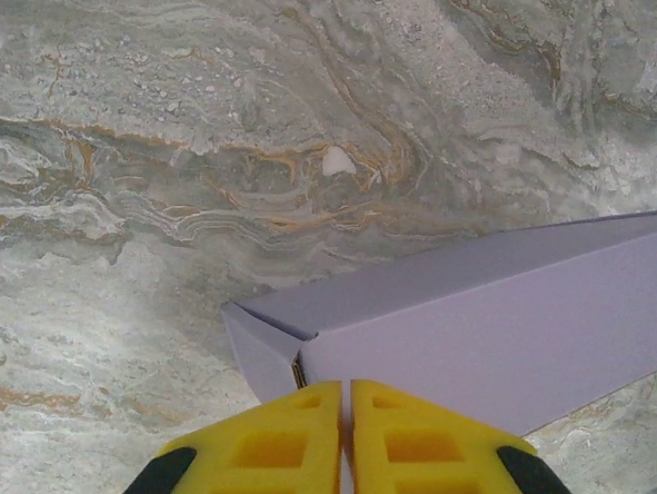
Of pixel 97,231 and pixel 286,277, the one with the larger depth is pixel 286,277.
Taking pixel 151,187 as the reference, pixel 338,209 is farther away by four centimetres.
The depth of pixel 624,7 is thirty-six centimetres.
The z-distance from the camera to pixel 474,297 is thirteen centimetres.
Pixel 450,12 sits twenty-nine centimetres from the camera.
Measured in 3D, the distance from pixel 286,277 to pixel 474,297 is fourteen centimetres.
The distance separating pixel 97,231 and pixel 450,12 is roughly twenty-six centimetres.
